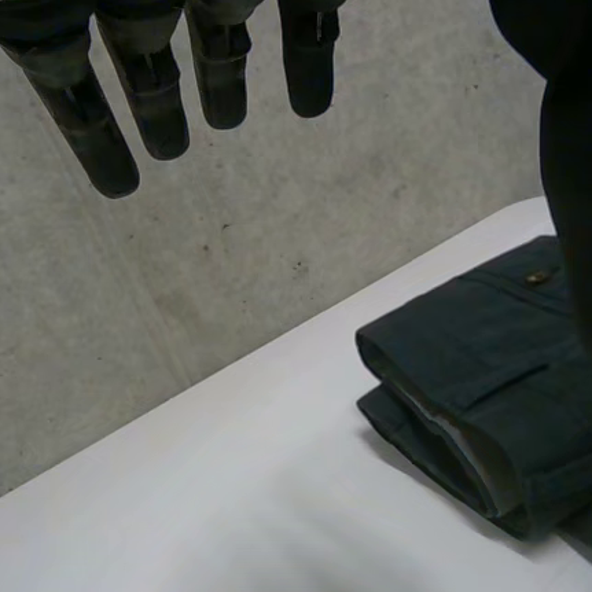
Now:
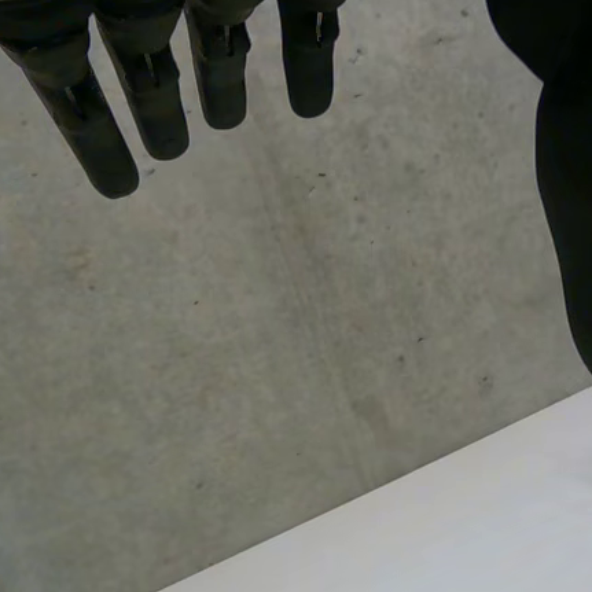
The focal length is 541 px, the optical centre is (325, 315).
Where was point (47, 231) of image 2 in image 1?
out of view
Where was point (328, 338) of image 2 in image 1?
[119, 230]
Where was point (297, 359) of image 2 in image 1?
[83, 255]
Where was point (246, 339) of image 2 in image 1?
[16, 236]
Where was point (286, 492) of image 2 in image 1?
[90, 401]
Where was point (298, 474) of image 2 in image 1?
[102, 381]
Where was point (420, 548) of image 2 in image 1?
[220, 428]
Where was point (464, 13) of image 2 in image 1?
out of view
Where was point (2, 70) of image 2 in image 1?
out of view
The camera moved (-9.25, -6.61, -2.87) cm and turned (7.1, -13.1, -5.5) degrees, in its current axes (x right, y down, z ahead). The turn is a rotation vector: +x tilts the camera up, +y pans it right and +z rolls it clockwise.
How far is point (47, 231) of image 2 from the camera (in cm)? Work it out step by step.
In image 1: out of view, so can't triangulate
Estimated depth ≈ 63.6 cm
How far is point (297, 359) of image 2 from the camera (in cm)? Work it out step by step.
In image 1: (83, 255)
Lens distortion: small
Corrected for the turn = (83, 255) rotated by (-7.1, 13.1, 5.5) degrees = (224, 309)
Parallax in x = 224 − 297 = -73 px
Pixels from centre = 224 − 325 = -101 px
Depth = (focal length × move right − pixels from centre × move ahead) ÷ parallax = (541 × (-9.25) − (-101) × (-2.87)) ÷ (-73) = (-5004.25 − 289.87) ÷ (-73) = -5294.12 ÷ (-73) = 72.5 cm
